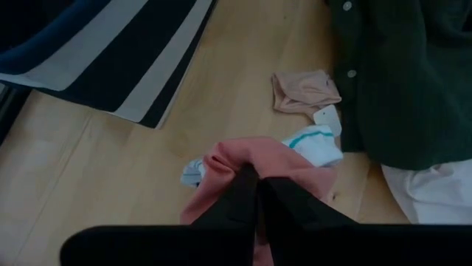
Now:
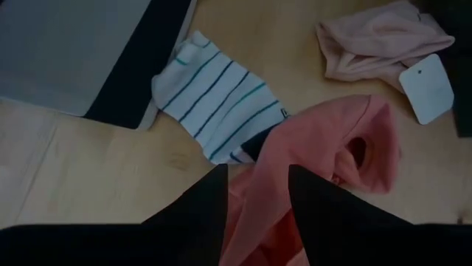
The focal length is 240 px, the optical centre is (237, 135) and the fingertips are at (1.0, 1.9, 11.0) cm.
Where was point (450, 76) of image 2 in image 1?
[340, 118]
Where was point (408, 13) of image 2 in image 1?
[321, 80]
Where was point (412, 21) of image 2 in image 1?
[322, 86]
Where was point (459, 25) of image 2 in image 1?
[344, 91]
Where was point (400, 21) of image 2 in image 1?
[316, 84]
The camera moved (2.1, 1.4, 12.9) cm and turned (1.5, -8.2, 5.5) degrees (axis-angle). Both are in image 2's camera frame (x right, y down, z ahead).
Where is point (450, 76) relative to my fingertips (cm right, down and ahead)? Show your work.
Match in image 1: (340, 118)
Lens distortion: small
With the camera's turn undone = (340, 118) rotated by (-1.5, 8.2, -5.5) degrees = (381, 111)
Parallax in x = 381 − 450 = -69 px
Pixels from centre = 381 − 237 = 144 px
Depth = (focal length × move right − pixels from centre × move ahead) ÷ parallax = (240 × 2.1 − 144 × 12.9) ÷ (-69) = (504 − 1857.6) ÷ (-69) = -1353.6 ÷ (-69) = 19.6 cm
Right of the camera ≈ 17.7 cm
Down from the camera ≈ -4.9 cm
From the fingertips = (right, down, depth) − fingertips = (17.7, -4.9, 19.6) − (1.0, 1.9, 11.0) = (16.7, -6.8, 8.6) cm
Between the fingers? no
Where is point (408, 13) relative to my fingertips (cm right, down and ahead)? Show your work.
Match in image 1: (321, 80)
Lens distortion: small
With the camera's turn undone = (321, 80) rotated by (-1.5, 8.2, -5.5) degrees = (355, 73)
Parallax in y = 73 − 13 = 60 px
Pixels from centre = 73 − 135 = -62 px
Depth = (focal length × move down − pixels from centre × move ahead) ÷ parallax = (240 × 1.4 − (-62) × 12.9) ÷ 60 = (336 − (-799.8)) ÷ 60 = 1135.8 ÷ 60 = 18.9 cm
Right of the camera ≈ 13.6 cm
Down from the camera ≈ -9.7 cm
From the fingertips = (right, down, depth) − fingertips = (13.6, -9.7, 18.9) − (1.0, 1.9, 11.0) = (12.6, -11.6, 7.9) cm
Between the fingers? no
